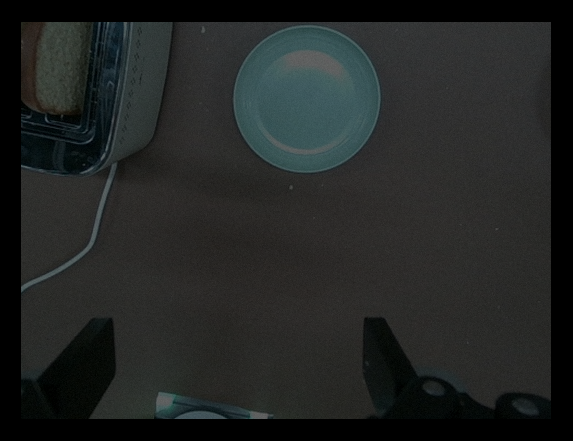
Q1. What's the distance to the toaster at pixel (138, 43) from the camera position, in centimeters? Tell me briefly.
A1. 44.7 centimetres, roughly.

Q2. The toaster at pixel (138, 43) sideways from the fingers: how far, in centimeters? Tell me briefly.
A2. From here, 12.7 centimetres to the left.

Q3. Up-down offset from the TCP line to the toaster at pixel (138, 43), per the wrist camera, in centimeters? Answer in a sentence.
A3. Offset is 16.7 centimetres up.

